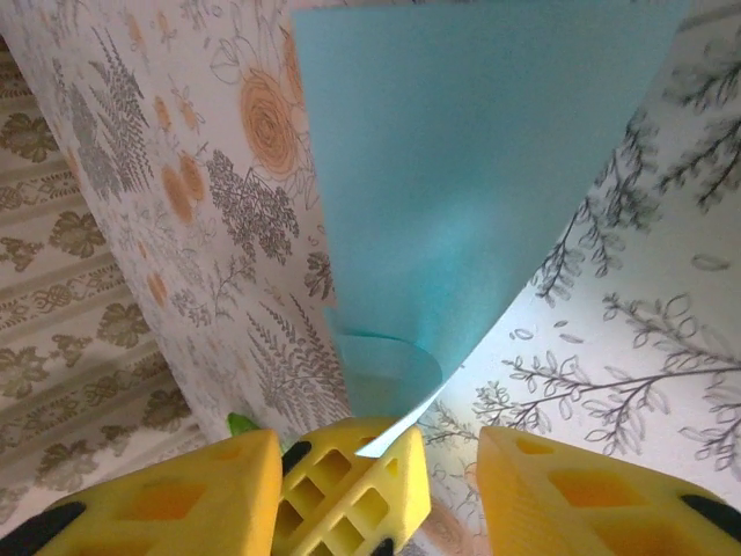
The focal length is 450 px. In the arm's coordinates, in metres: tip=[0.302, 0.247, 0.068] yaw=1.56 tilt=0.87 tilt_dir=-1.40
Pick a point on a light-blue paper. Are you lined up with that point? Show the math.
Light-blue paper: at (467, 122)
Going straight down, the gripper lands at: (531, 333)
Error right in the picture ~ -0.024 m
Error up in the picture ~ 0.053 m
Picture right, in the arm's axes = (cos(yaw), sin(yaw)) = (cos(1.56), sin(1.56)) = (0.011, 1.000)
Picture up, in the arm's axes = (-sin(yaw), cos(yaw)) = (-1.000, 0.011)
Move = error right * picture right + error up * picture up = -0.024 * (0.011, 1.000) + 0.053 * (-1.000, 0.011) = (-0.053, -0.023) m
New position = tip + move = (0.302, 0.247) + (-0.053, -0.023) = (0.249, 0.224) m
Distance to move = sqrt((-0.053)**2 + (-0.023)**2) = 0.058 m
Lined up (within 0.02 m)? 0.058 >= 0.02, so no
